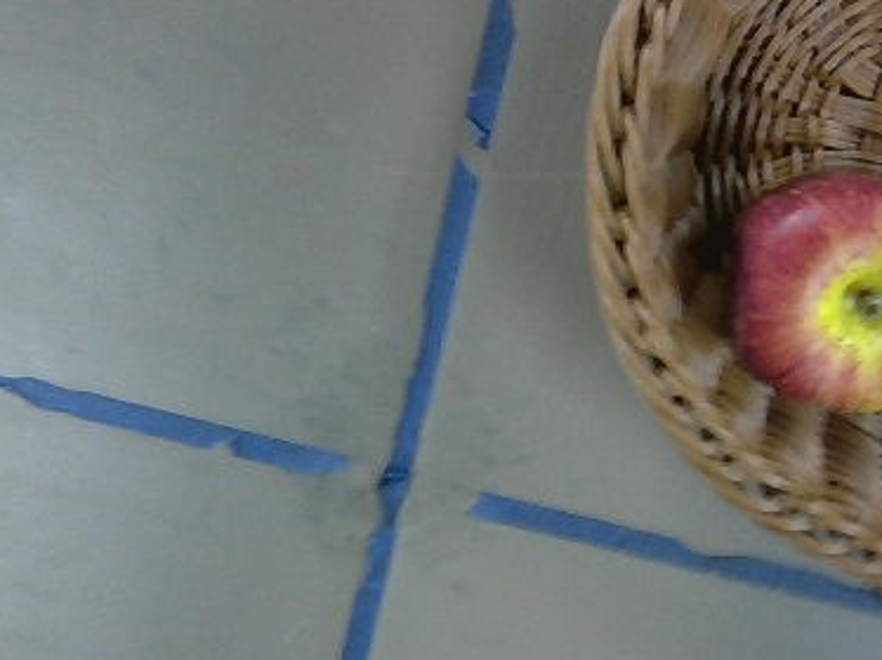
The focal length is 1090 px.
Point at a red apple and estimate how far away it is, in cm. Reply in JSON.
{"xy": [857, 267], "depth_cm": 28.7}
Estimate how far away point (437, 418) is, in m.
0.373
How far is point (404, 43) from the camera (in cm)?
34.8
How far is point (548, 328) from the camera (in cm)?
36.7
